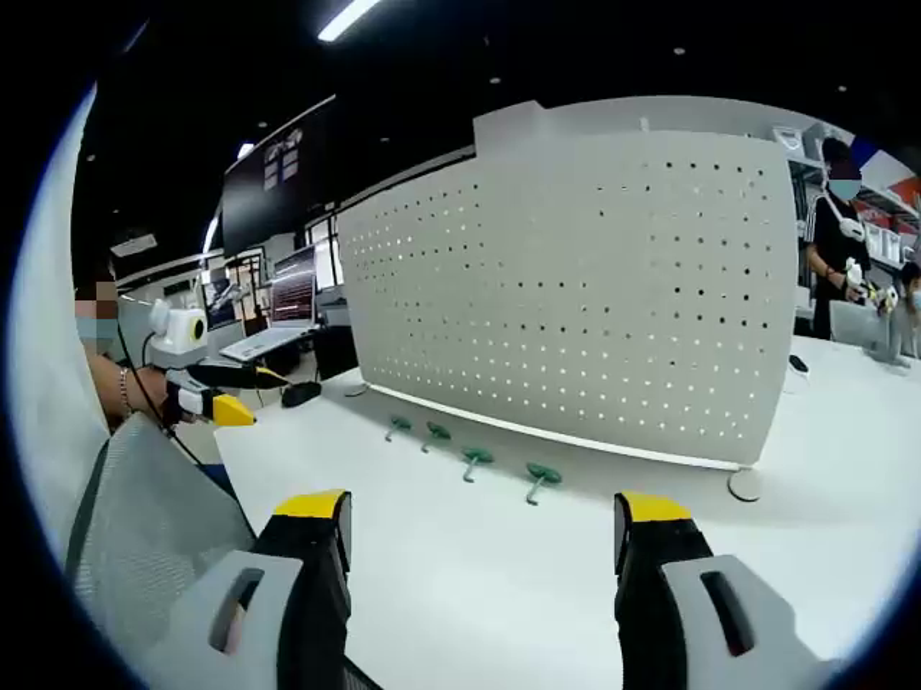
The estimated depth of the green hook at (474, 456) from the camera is 36.7 centimetres.
